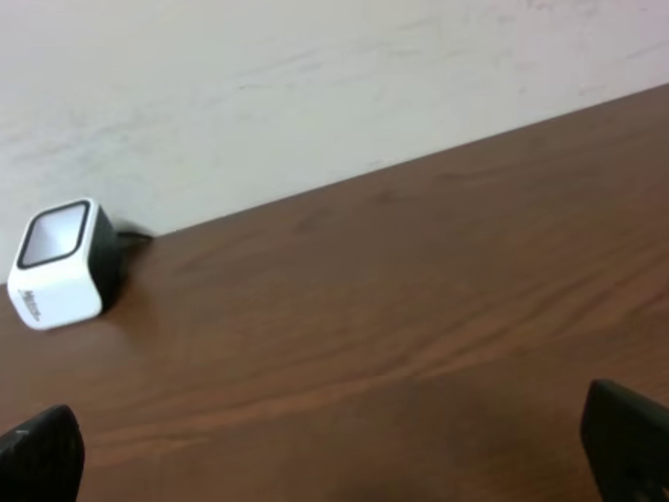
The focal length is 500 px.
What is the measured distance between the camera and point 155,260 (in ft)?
1.81

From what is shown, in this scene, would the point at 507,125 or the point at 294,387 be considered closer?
the point at 294,387

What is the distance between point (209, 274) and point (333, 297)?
0.499 feet

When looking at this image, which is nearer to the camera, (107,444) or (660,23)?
(107,444)

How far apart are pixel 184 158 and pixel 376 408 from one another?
387 millimetres

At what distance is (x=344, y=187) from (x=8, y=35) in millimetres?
382

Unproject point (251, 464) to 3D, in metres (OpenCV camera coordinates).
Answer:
(-0.050, 0.128, 0.291)

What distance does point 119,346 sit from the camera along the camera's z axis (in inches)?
16.93

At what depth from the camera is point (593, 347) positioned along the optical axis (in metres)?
0.30

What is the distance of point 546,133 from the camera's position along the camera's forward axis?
22.82 inches

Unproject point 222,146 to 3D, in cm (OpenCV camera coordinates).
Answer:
(-12.8, -11.9, 56.4)

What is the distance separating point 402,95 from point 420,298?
0.28 m

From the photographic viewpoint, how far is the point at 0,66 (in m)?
0.49

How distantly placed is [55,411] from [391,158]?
541 millimetres

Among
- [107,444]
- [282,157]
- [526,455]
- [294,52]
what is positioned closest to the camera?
[526,455]

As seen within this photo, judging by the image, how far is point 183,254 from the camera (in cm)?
54.6

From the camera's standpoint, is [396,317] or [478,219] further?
[478,219]

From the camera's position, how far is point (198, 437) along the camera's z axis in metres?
0.32

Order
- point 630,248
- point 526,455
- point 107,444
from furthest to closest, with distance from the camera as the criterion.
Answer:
point 630,248, point 107,444, point 526,455

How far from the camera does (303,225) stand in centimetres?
53.5

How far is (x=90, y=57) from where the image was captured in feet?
1.64

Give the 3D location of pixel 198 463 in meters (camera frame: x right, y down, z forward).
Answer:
(-0.085, 0.132, 0.301)

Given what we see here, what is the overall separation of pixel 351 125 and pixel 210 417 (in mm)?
366
